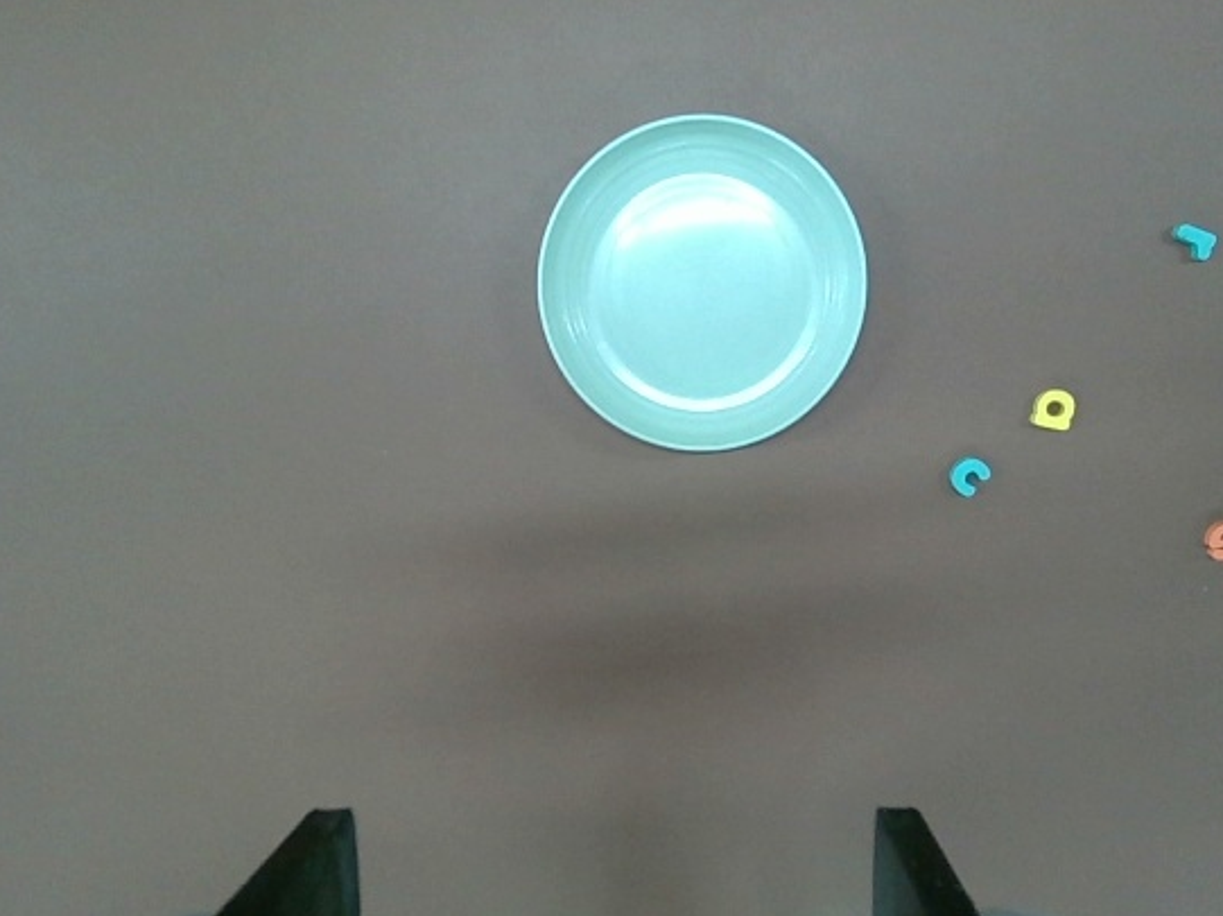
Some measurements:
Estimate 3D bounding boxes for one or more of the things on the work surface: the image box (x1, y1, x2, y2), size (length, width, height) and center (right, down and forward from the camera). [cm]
- light green plate: [538, 115, 866, 450], [19.3, 19.1, 2.2], [5.5, -10.3, 54.0] cm

